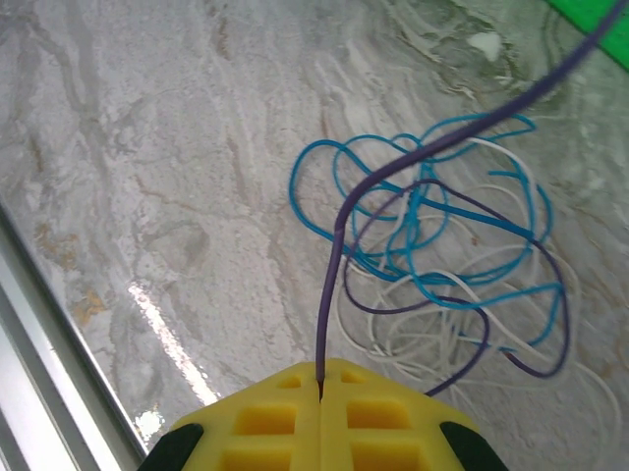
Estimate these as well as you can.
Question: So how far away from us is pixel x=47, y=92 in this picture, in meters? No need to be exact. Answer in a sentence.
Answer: Measured from the camera, pixel x=47, y=92 is 0.26 meters away.

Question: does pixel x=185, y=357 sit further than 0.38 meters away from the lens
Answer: no

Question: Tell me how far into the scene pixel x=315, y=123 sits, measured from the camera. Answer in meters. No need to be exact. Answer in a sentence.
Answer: Looking through the camera, pixel x=315, y=123 is about 0.23 meters away.

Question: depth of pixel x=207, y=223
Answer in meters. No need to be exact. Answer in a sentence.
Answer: Seen from the camera, pixel x=207, y=223 lies at a depth of 0.22 meters.

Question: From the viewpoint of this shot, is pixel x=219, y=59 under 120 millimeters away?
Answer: no

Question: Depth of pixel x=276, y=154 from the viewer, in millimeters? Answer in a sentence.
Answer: The z-distance from the camera to pixel x=276, y=154 is 226 millimeters.

